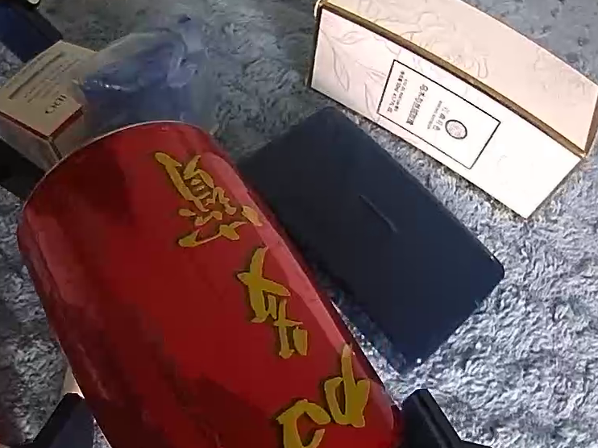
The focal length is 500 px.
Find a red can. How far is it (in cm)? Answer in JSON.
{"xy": [246, 416], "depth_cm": 8.8}
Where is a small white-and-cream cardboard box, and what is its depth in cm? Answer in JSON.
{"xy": [407, 56], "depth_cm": 15.6}
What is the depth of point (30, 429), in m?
0.152
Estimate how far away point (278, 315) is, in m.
0.098
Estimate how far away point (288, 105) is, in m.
0.202
